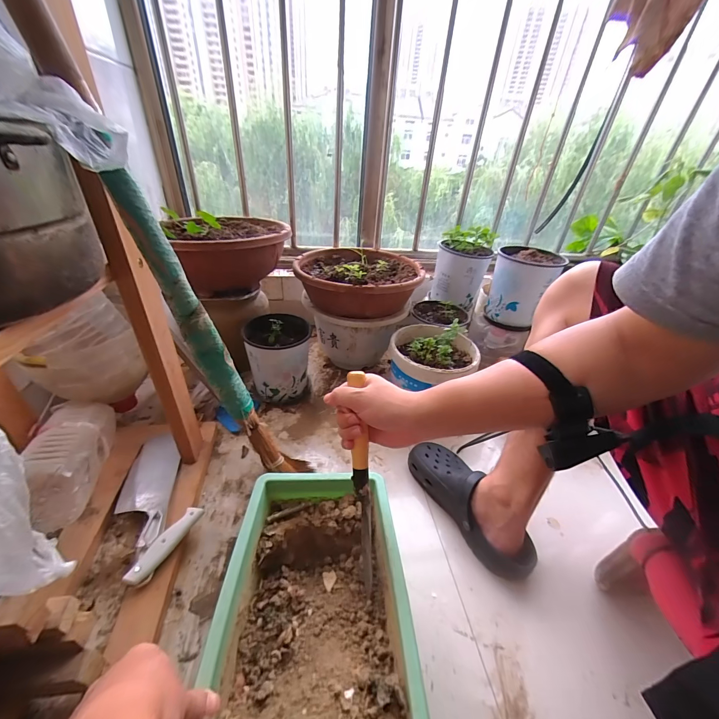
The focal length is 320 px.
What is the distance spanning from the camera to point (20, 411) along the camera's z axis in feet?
1.74

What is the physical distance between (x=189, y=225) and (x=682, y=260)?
0.90 metres

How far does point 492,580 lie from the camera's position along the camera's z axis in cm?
50.2

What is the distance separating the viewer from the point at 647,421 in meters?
0.37

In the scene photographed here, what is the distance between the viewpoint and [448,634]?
1.452 feet

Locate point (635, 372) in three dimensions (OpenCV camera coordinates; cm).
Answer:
(26.3, 1.3, 30.1)

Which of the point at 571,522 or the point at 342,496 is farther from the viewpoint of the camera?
the point at 571,522

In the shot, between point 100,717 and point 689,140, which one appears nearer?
point 100,717

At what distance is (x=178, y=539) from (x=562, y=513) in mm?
661

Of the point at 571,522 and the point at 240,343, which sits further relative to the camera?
the point at 240,343

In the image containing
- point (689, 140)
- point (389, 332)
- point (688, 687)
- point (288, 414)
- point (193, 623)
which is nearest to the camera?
point (688, 687)

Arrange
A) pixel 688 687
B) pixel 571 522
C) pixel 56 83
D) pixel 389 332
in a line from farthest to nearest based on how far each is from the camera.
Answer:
1. pixel 389 332
2. pixel 571 522
3. pixel 56 83
4. pixel 688 687

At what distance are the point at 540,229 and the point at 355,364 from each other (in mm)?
847

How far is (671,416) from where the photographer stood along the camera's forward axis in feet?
1.14

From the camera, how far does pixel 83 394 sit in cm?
57.6

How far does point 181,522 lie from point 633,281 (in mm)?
650

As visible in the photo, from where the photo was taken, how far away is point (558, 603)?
1.585ft

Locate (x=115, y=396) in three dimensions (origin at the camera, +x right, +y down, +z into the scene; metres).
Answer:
(-0.483, 0.073, 0.628)

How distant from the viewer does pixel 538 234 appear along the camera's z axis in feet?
3.67

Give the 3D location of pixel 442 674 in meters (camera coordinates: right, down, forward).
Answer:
(0.107, 0.407, 0.408)

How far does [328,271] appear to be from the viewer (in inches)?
33.55

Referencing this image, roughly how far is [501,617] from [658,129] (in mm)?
1300

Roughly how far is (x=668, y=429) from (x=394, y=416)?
28.5 cm
